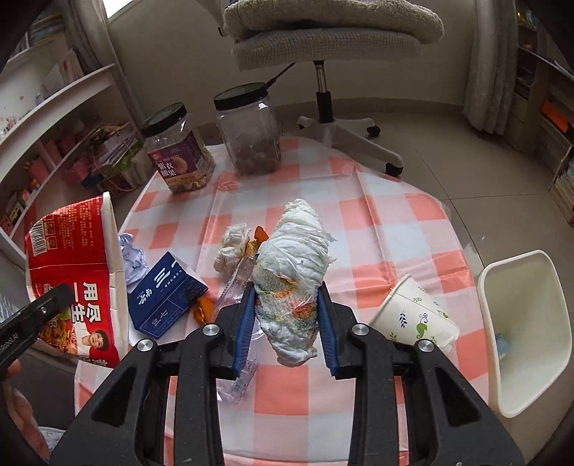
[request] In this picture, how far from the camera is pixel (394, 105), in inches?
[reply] Roughly 40.4 inches.
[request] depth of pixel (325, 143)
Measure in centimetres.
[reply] I'd estimate 69.4 centimetres.
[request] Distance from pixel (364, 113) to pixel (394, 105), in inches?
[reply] It comes to 8.1 inches.
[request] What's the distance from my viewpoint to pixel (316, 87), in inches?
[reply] I'd estimate 39.5 inches.
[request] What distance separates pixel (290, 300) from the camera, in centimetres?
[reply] That's 10.0 centimetres.
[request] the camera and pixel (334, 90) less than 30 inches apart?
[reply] No.
